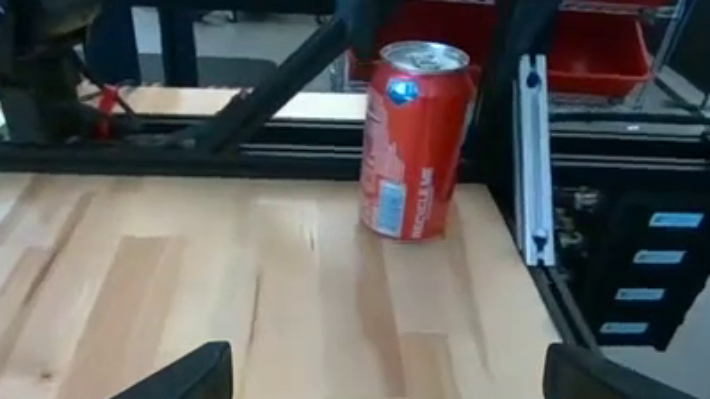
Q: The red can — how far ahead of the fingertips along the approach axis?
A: It's 25.3 cm.
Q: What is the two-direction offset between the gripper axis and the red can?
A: 3.5 cm right and 3.0 cm up in the gripper frame.
